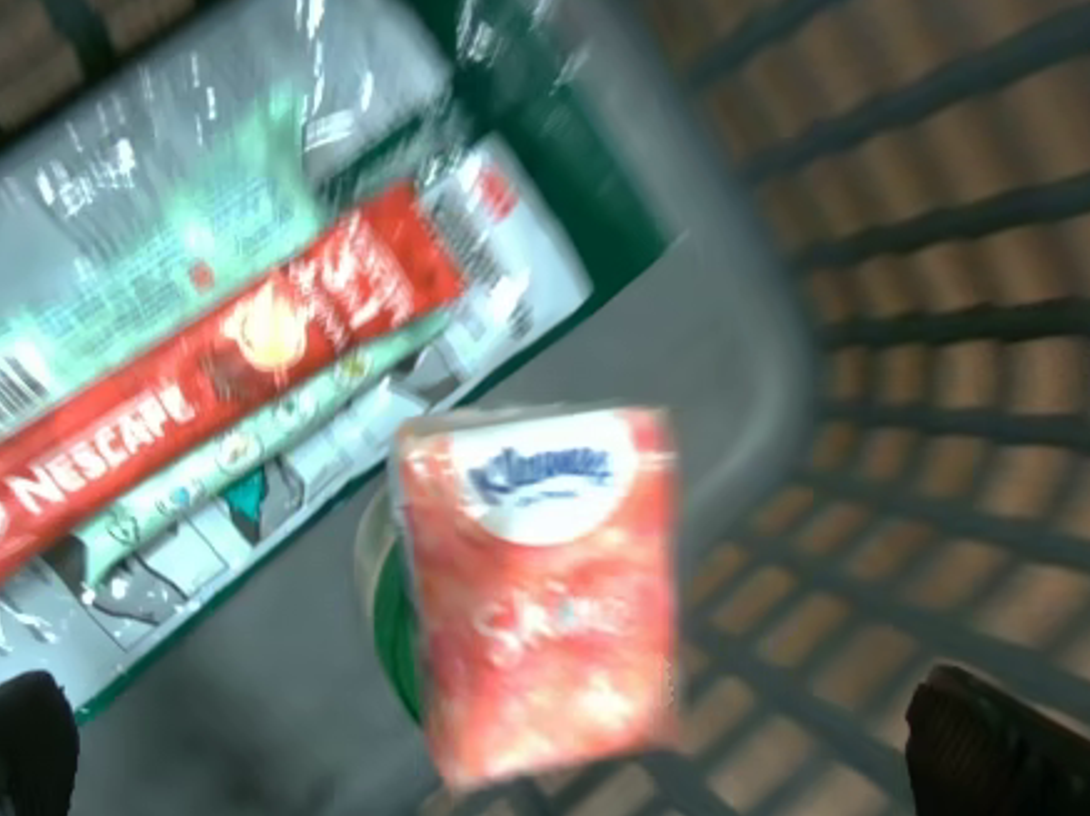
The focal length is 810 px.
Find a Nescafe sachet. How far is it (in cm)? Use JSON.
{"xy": [170, 427], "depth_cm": 19.7}
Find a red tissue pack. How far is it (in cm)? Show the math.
Pixel: (540, 590)
Opposite edges: (534, 407), (545, 769)
Size in pixels = √((545 − 534)² + (769 − 407)²) = 362 px
Actual size ≈ 7.3 cm
Depth = focal length × actual size / size in pixels = 810 × 7.3 / 362 = 16.3 cm
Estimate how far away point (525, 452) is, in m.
0.159
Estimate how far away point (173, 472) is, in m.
0.206
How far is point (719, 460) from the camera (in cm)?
28.4
